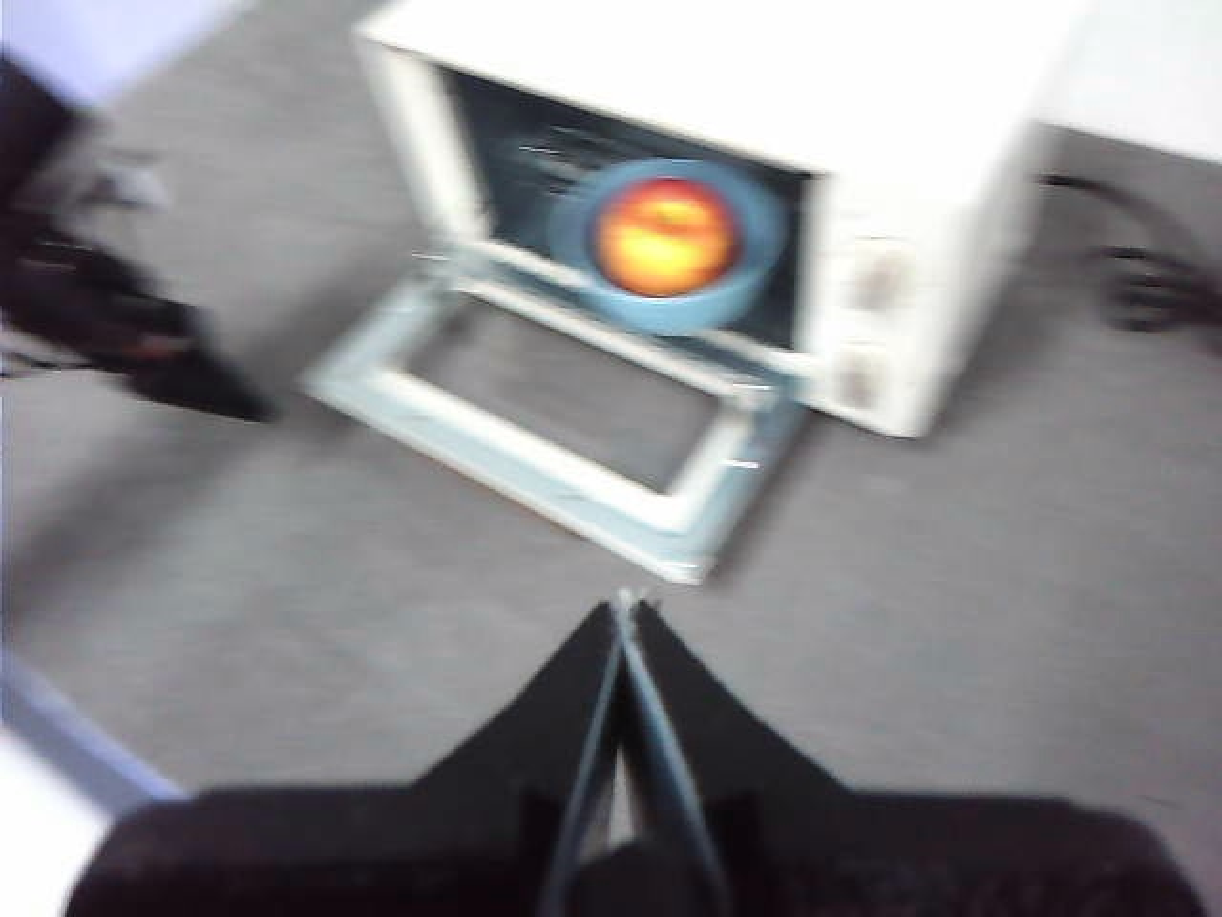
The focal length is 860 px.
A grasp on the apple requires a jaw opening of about 82 millimeters.
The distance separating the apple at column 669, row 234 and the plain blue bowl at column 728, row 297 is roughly 48 millimeters.
